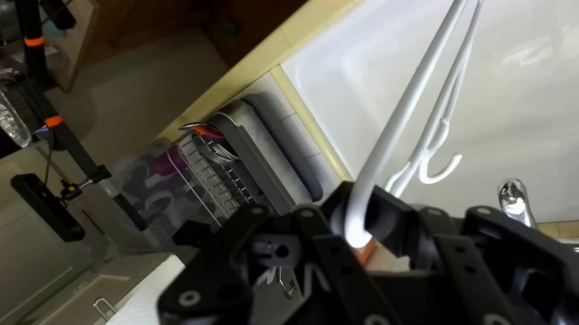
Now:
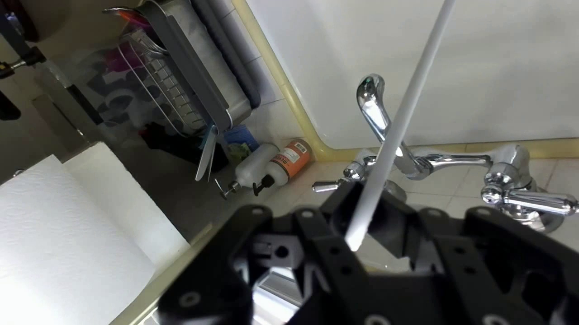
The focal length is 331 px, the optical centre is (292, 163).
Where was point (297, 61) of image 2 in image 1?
[354, 152]
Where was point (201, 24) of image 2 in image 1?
[265, 129]
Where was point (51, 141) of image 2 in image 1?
[80, 252]
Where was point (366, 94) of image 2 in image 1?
[512, 197]
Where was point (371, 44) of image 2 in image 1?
[421, 131]
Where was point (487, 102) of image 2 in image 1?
[564, 178]
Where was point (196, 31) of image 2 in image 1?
[261, 136]
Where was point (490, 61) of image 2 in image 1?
[550, 139]
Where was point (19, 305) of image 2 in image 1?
out of view
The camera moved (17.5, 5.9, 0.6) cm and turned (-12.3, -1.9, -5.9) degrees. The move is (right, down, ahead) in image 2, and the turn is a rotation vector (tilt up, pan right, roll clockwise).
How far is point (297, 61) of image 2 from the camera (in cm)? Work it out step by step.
In image 1: (354, 152)
Lens distortion: small
With the camera's turn undone = (354, 152) rotated by (12.3, 1.9, 5.9) degrees = (372, 86)
Parallax in x = 372 - 297 = 75 px
Pixels from centre = 372 - 292 = 80 px
Depth = (focal length * move right - pixels from centre * move ahead) / parallax = (331 * 17.5 - 80 * 0.6) / 75 = (5792.5 - 48) / 75 = 5744.5 / 75 = 76.6 cm
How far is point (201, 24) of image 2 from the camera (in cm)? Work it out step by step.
In image 1: (265, 129)
Lens distortion: small
With the camera's turn undone = (265, 129) rotated by (12.3, 1.9, 5.9) degrees = (283, 52)
Parallax in x = 283 - 201 = 82 px
Pixels from centre = 283 - 292 = -9 px
Depth = (focal length * move right - pixels from centre * move ahead) / parallax = (331 * 17.5 - (-9) * 0.6) / 82 = (5792.5 - (-5.4)) / 82 = 5797.9 / 82 = 70.7 cm
